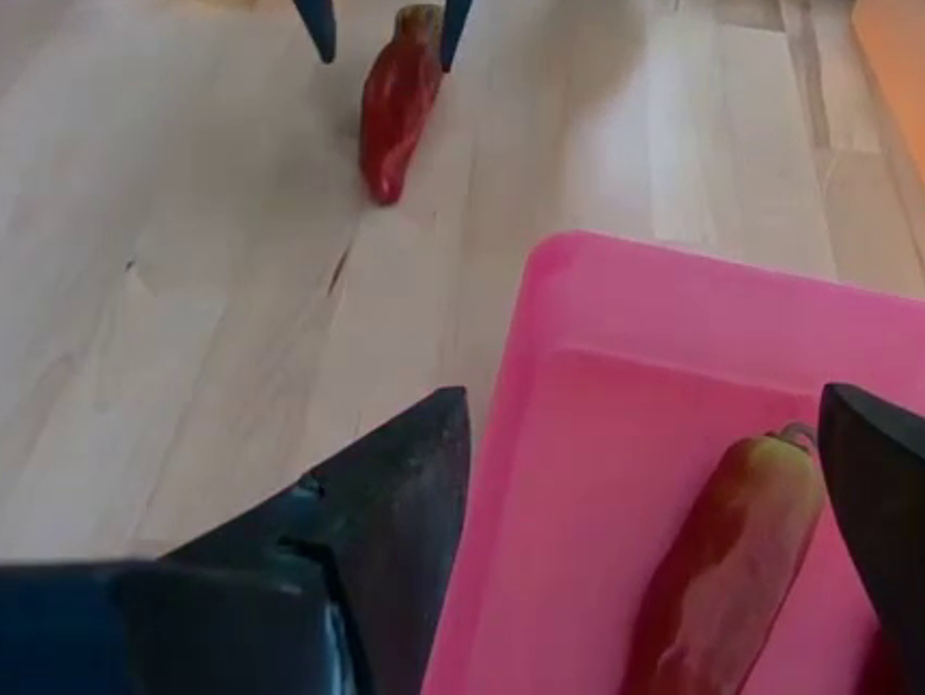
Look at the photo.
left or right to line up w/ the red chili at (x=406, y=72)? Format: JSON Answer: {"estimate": "left"}
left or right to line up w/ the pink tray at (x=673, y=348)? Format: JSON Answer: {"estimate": "right"}
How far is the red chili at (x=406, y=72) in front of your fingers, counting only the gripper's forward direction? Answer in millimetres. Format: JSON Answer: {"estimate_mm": 260}
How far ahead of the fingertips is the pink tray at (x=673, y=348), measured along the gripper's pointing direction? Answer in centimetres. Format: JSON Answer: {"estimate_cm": 17.3}
